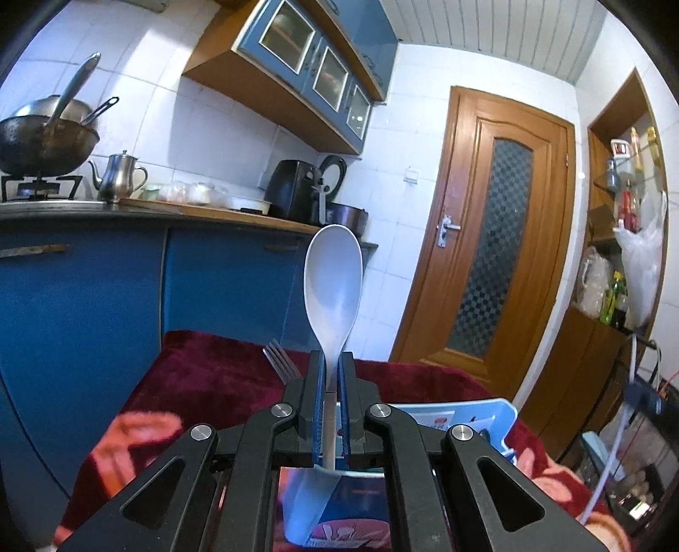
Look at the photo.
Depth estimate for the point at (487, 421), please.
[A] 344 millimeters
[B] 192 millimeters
B

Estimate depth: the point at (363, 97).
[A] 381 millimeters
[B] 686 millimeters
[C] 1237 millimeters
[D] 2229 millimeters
C

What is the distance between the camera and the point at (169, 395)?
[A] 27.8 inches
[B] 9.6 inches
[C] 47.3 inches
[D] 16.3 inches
B

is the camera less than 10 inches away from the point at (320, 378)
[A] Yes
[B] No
A

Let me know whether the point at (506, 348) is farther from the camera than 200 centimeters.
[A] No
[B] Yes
A

